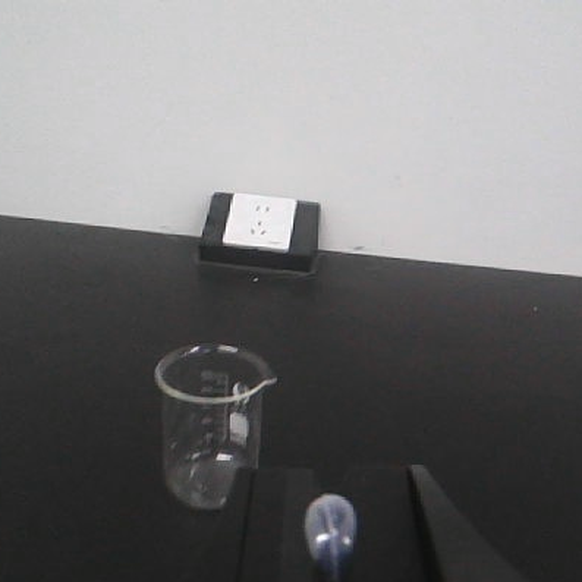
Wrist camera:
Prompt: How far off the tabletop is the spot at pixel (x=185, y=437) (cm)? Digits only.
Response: 5.6

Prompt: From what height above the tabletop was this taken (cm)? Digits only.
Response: 33.4

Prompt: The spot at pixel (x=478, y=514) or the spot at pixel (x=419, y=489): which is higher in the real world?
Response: spot at pixel (x=419, y=489)

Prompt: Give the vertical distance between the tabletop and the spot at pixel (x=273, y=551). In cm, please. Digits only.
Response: 26.4

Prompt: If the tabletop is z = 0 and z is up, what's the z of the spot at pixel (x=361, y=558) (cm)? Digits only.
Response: 26.3

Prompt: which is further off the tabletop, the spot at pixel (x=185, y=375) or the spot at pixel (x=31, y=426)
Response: spot at pixel (x=185, y=375)

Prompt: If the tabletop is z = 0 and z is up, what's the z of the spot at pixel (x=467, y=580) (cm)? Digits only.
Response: 26.9

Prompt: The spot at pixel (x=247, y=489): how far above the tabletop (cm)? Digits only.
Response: 26.0

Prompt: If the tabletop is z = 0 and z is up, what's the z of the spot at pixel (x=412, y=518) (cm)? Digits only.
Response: 26.3

